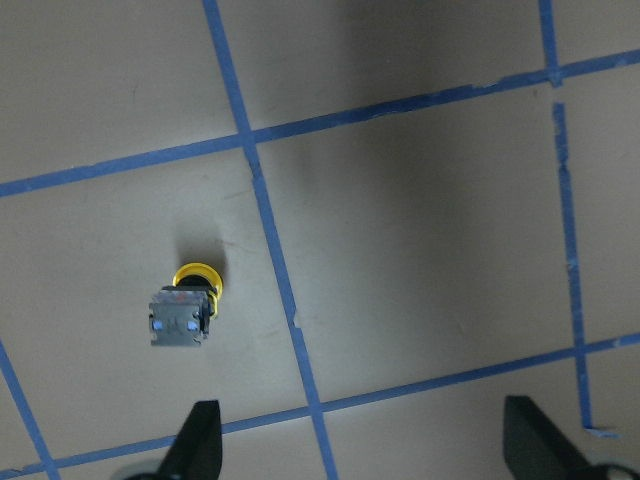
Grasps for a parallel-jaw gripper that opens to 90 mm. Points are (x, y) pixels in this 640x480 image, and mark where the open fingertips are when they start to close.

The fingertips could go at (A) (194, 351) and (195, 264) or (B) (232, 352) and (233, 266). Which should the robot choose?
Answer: A

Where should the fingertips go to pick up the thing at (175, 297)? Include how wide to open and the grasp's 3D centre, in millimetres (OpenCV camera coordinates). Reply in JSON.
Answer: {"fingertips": [[145, 307], [227, 307]], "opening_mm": 58, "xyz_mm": [-98, 47, 333]}

